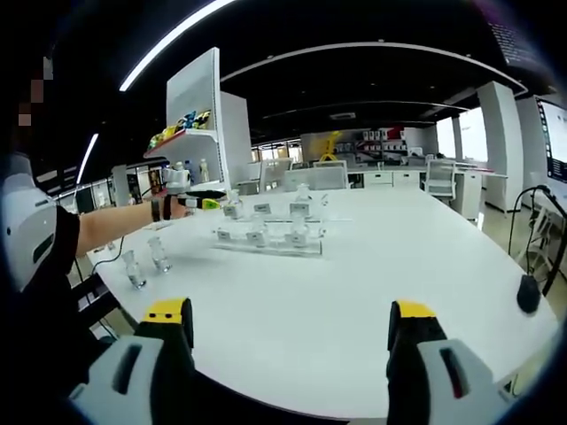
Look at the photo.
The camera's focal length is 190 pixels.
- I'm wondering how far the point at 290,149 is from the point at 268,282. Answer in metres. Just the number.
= 5.554
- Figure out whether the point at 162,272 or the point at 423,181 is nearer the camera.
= point at 162,272
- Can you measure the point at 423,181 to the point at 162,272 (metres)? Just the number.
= 2.888
